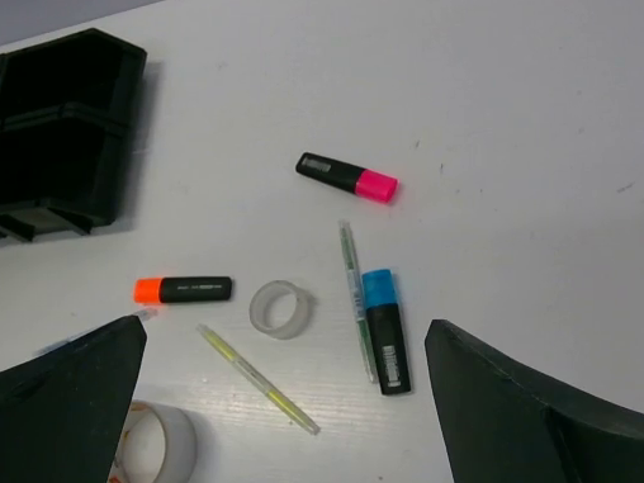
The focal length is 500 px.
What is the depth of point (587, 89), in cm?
44.0
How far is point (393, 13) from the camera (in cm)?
54.6
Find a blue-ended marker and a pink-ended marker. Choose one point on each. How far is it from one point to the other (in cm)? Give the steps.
Blue-ended marker: at (379, 283), depth ≈ 42.6 cm
Pink-ended marker: at (361, 181), depth ≈ 46.5 cm
Offset in the image plane ≈ 9.4 cm
Depth offset = 46.5 - 42.6 = 3.9 cm
Distance = sqrt(offset in the image plane^2 + depth offset^2) = sqrt(9.4^2 + 3.9^2) = 10.2 cm
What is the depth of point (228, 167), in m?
0.546
